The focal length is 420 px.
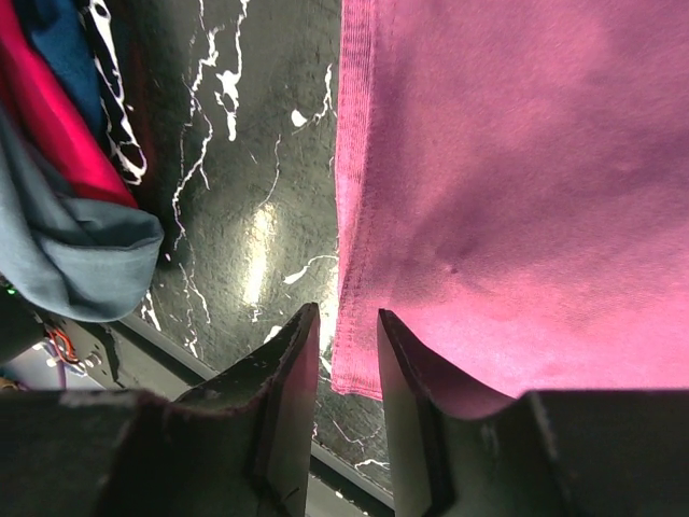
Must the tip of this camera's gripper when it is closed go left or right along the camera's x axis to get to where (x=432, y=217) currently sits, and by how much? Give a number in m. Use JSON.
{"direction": "right", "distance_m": 0.029}

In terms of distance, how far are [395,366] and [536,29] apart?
3.39 inches

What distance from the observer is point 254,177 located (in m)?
0.173

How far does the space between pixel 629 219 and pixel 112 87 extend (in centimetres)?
20.7

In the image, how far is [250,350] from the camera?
0.815 ft

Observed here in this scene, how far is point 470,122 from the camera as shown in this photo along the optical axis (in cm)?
11.6

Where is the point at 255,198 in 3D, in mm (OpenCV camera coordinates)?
(-40, -27, 179)

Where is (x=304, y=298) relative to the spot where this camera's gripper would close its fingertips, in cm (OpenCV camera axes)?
(-1.9, -0.3, 4.9)

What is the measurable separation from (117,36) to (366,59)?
114 mm

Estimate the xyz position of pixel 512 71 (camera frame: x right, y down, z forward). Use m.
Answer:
(0.042, -0.048, 0.106)

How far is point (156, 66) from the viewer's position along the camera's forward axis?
0.168m

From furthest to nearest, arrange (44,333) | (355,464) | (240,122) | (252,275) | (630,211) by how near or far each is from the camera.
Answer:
(44,333), (355,464), (252,275), (240,122), (630,211)

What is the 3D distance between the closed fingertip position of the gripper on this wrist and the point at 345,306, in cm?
1.5

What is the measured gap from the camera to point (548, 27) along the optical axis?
0.321 ft

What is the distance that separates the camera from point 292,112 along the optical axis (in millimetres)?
148

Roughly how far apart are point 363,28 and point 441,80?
2.8 cm

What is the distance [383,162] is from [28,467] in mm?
120

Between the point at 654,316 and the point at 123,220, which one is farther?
the point at 123,220

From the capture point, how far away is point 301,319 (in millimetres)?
130

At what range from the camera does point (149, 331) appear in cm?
31.1

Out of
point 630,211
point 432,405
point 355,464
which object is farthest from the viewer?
point 355,464

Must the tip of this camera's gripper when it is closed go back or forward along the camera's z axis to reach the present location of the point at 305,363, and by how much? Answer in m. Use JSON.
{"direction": "back", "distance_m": 0.041}

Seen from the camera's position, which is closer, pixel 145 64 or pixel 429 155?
pixel 429 155

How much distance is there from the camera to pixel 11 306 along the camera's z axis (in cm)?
34.5

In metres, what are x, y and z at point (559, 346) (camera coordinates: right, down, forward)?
(0.070, 0.027, 0.138)

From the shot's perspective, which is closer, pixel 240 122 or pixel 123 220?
pixel 240 122
